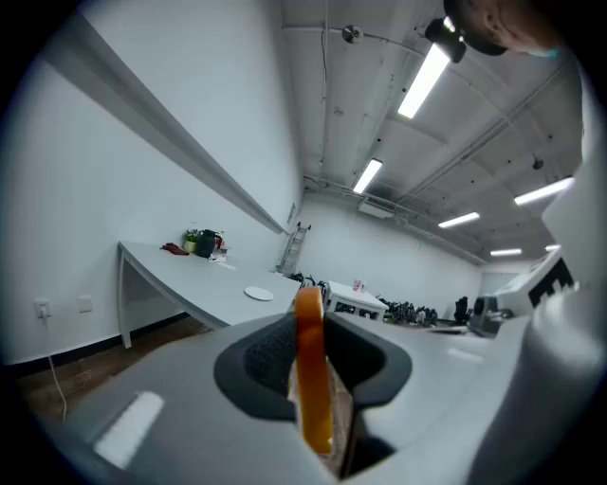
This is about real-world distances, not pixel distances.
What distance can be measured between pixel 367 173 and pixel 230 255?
8.486 feet

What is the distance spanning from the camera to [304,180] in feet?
12.188

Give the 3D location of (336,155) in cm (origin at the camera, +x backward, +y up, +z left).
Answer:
(-270.2, 183.0, -65.6)

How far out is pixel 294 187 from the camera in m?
3.056

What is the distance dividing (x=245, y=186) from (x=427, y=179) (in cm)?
351.6

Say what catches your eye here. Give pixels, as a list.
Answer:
- slice [310, 379]

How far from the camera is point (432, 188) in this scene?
101.58 inches

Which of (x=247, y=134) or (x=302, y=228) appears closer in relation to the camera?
(x=247, y=134)

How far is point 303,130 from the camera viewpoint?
7.017 ft

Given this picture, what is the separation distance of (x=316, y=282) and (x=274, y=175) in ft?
9.362

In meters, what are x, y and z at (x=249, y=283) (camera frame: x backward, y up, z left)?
(-0.815, -0.249, 0.332)

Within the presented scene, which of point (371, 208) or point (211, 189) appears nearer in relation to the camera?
point (211, 189)

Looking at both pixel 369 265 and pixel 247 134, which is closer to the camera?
pixel 247 134

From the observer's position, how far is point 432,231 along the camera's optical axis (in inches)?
140.07

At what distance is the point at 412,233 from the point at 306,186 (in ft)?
11.802

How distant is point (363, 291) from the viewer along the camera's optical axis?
66.60 inches

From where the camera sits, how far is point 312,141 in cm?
236.6

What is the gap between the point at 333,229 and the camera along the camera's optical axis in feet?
13.139
